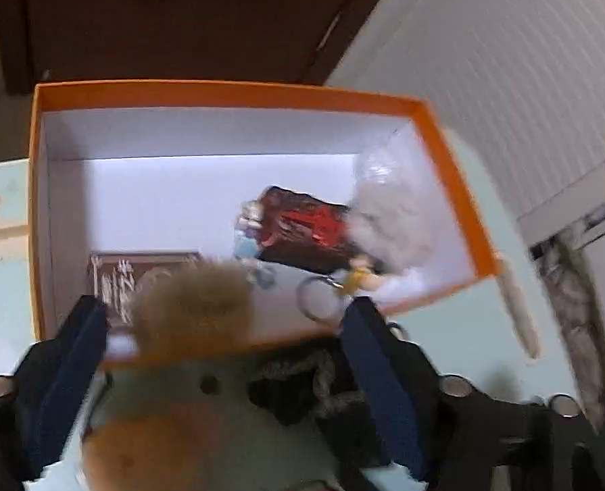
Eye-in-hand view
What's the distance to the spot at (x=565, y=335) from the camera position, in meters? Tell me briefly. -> The depth of the spot at (x=565, y=335) is 0.612 meters.
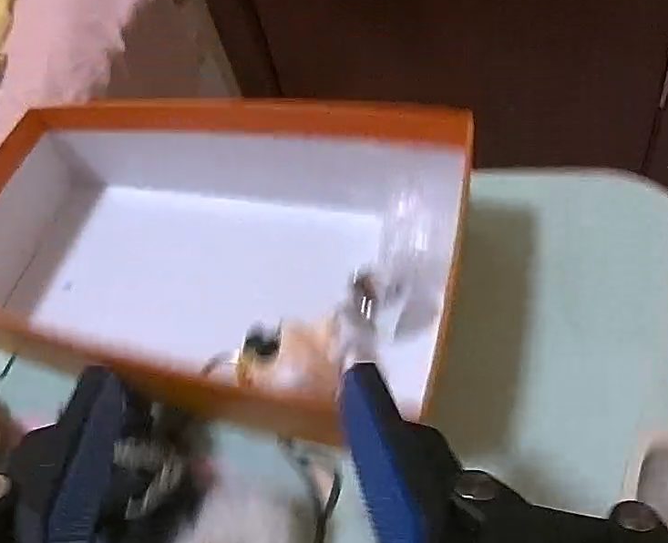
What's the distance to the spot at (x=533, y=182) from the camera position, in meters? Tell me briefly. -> The depth of the spot at (x=533, y=182) is 0.290 meters.
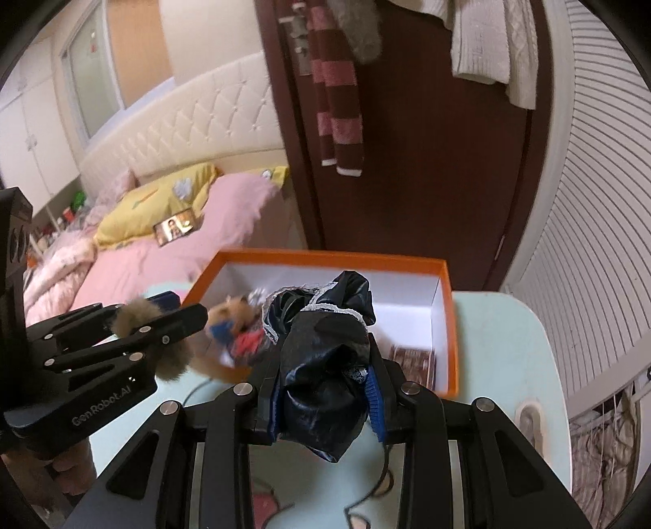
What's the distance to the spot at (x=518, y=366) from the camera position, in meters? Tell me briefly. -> The depth of the spot at (x=518, y=366) is 0.184 meters.
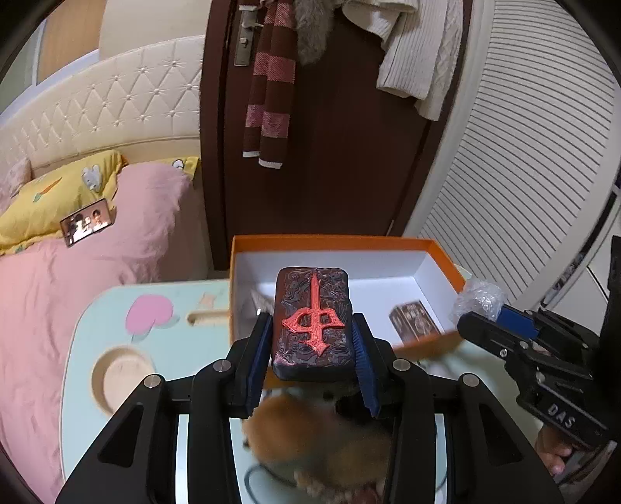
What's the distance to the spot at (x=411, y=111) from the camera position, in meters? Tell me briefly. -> The depth of the spot at (x=411, y=111) is 0.616 meters.
